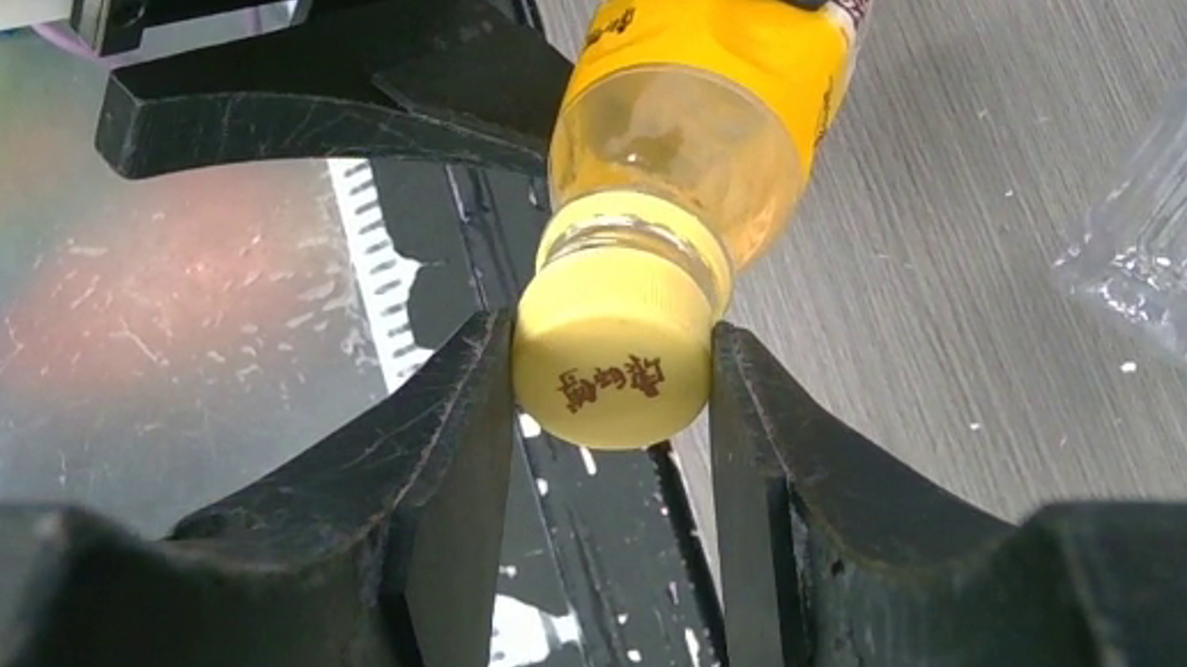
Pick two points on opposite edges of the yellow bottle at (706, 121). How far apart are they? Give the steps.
Physical span ≈ 4.7 cm
Endpoints: (577, 65), (809, 166)
Span in pixels = √((809 - 577)² + (166 - 65)²) = 253 px
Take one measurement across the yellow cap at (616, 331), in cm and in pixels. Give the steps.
Physical span ≈ 3.8 cm
Endpoints: (597, 448), (639, 193)
Span in pixels = √((639 - 597)² + (448 - 193)²) = 258 px
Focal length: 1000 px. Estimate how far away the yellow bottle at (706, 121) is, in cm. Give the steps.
Depth = focal length · physical span / span in pixels = 1000 · 4.7 / 253 = 18.6 cm
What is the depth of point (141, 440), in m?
0.565
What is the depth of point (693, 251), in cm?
14.9
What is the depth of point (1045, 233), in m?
0.397
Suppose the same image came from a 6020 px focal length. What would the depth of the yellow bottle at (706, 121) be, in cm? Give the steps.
Depth = focal length · physical span / span in pixels = 6020 · 4.7 / 253 = 111.8 cm
